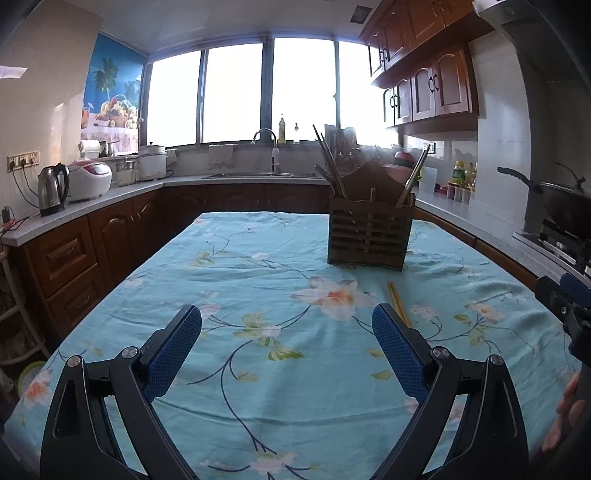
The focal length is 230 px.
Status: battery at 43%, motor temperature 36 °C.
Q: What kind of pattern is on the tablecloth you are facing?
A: Flowers on branching stems
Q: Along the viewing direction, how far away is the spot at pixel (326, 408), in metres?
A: 0.144
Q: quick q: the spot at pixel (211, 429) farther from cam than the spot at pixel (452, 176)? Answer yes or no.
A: no
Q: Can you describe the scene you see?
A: I'm in a kitchen, looking over a table covered with a cloth, with a brown slatted basket of utensils on it. Dark wooden cabinets and a counter run around the room beneath bright windows, with a kettle and other appliances on the left. A dark pan sits on a stove on the right, and my two gripper fingers are in the foreground.
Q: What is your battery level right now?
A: My battery is at 43%.
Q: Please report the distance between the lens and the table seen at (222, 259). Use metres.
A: 0.402
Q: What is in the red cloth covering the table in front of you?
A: The cloth is light blue, not red.
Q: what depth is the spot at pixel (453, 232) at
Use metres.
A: 0.597
